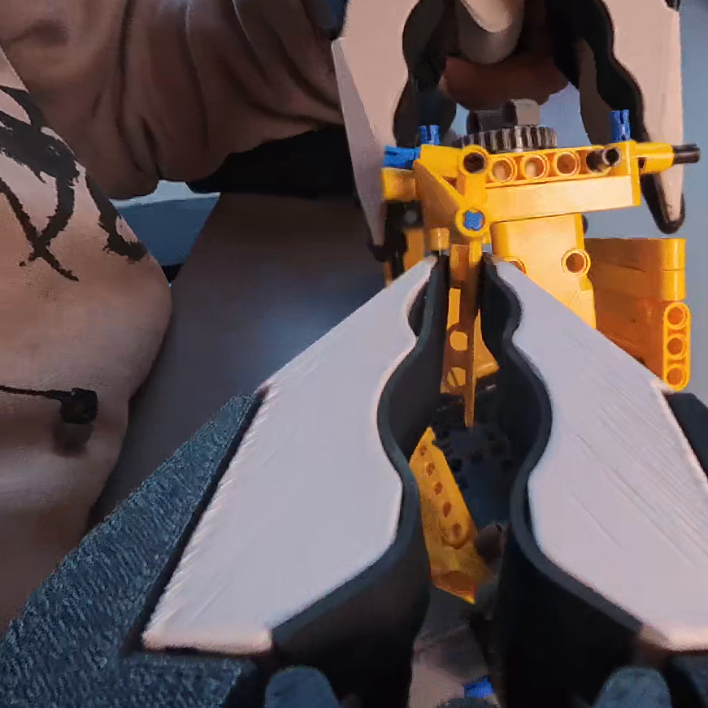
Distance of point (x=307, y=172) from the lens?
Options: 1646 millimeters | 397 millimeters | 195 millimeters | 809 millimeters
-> 397 millimeters
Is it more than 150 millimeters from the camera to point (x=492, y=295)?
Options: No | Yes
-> No
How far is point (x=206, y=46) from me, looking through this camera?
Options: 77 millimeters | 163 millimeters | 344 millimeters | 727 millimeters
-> 344 millimeters
